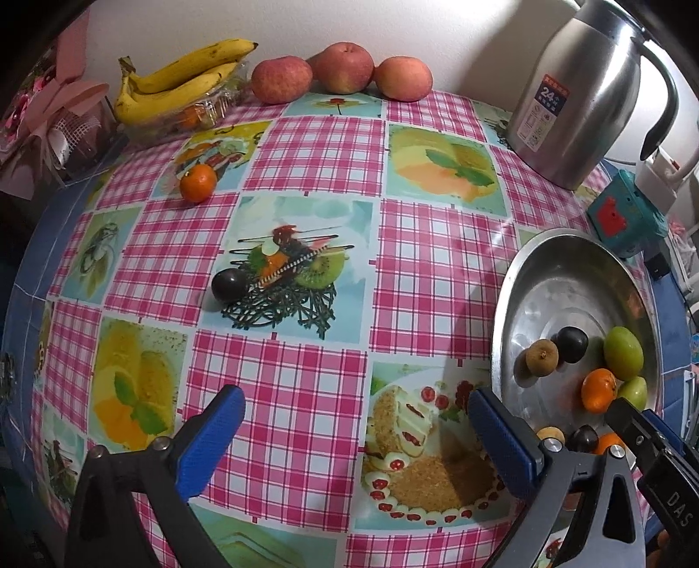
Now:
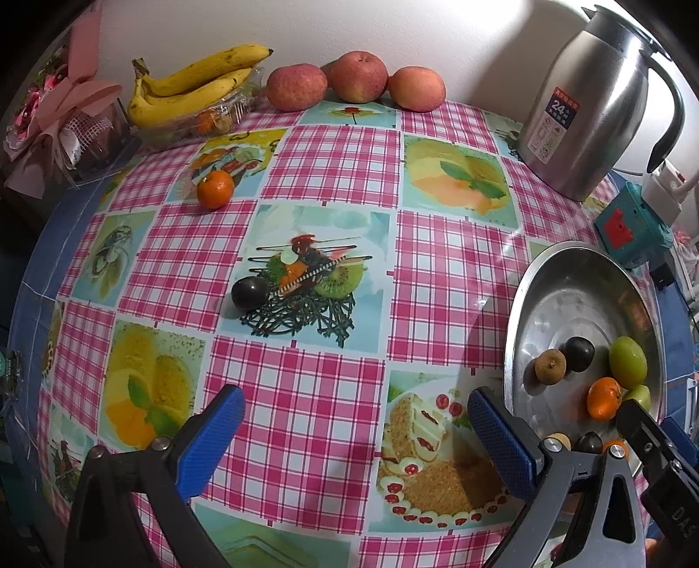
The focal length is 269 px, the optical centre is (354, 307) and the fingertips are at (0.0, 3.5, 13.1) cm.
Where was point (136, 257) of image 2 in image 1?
[121, 254]
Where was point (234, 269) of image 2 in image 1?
[216, 262]
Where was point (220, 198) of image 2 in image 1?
[202, 191]
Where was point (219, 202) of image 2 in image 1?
[201, 196]
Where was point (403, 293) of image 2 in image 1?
[385, 282]
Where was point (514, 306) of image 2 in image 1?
[502, 295]
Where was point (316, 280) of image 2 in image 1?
[297, 271]
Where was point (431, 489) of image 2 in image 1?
[418, 484]
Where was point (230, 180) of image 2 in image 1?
[212, 174]
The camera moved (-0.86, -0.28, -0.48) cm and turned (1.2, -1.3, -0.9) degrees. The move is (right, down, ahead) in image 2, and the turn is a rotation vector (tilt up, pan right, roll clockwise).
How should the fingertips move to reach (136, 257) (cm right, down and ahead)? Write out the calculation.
Same point in image 1: (121, 254)
Lens distortion: too large to triangulate
Depth by eye ≈ 20.2 cm
Right of the camera ≈ -22.1 cm
Down from the camera ≈ -5.1 cm
From the fingertips = (right, down, depth) - fingertips = (-22.1, -5.1, 20.2) - (0.0, 3.5, 13.1) = (-22.1, -8.6, 7.1) cm
If I closed now, would that point be between the fingertips? no
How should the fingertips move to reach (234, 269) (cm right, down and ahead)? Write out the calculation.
Same point in image 1: (216, 262)
Lens distortion: too large to triangulate
Depth by eye ≈ 19.5 cm
Right of the camera ≈ -9.4 cm
Down from the camera ≈ -3.0 cm
From the fingertips = (right, down, depth) - fingertips = (-9.4, -3.0, 19.5) - (0.0, 3.5, 13.1) = (-9.4, -6.5, 6.4) cm
If I closed now, would that point be between the fingertips? no
